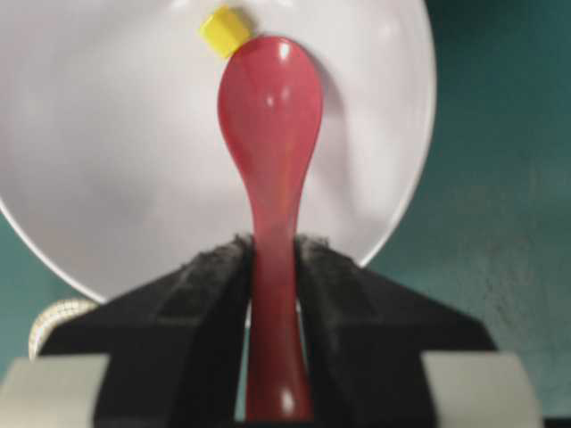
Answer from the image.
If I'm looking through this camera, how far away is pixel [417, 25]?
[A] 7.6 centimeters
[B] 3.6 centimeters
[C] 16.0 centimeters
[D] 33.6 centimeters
C

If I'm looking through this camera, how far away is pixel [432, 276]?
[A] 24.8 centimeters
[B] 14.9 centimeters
A

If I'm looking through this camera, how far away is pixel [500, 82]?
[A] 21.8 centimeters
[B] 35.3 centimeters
A

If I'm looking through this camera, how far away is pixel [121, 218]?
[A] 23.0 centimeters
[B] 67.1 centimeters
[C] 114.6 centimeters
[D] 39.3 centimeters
A

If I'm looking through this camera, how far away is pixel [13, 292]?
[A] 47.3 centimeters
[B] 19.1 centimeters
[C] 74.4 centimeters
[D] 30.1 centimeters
D

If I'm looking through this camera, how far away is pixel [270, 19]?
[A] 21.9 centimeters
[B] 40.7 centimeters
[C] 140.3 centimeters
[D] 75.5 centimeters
A

